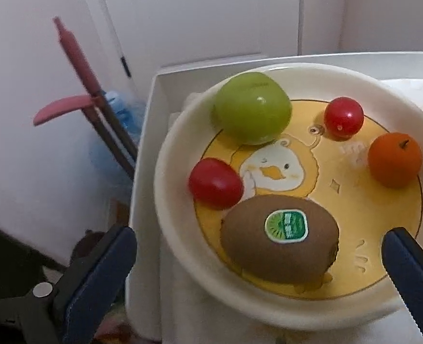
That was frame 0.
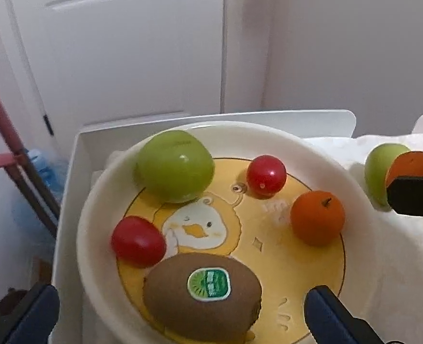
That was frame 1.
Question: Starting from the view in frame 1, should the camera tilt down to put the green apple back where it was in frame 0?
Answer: yes

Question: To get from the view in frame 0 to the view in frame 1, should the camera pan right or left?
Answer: right

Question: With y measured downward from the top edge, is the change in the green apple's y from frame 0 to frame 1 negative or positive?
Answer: positive

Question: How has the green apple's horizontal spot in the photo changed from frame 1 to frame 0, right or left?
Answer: right

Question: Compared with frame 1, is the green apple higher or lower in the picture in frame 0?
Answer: higher

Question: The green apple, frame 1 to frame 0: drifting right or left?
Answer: right

